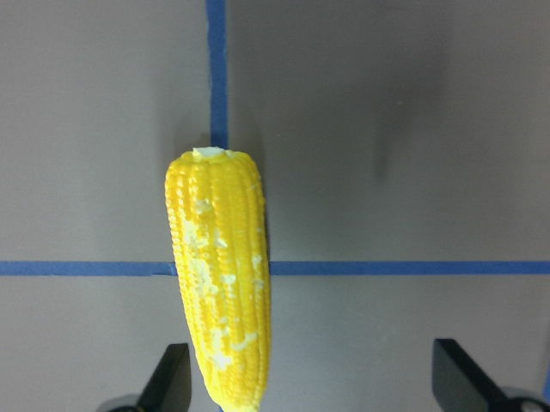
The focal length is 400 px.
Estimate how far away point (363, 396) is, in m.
0.32
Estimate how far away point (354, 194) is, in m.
0.27
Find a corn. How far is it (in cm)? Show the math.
Pixel: (221, 292)
Edge pixels: (178, 283), (269, 276)
Span in pixels = sqrt((269 - 178)**2 + (283 - 276)**2) = 91 px
True span ~ 5.2 cm
Distance = focal length * true span / span in pixels = 400 * 5.2 / 91 = 22.9 cm
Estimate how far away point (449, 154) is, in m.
0.26
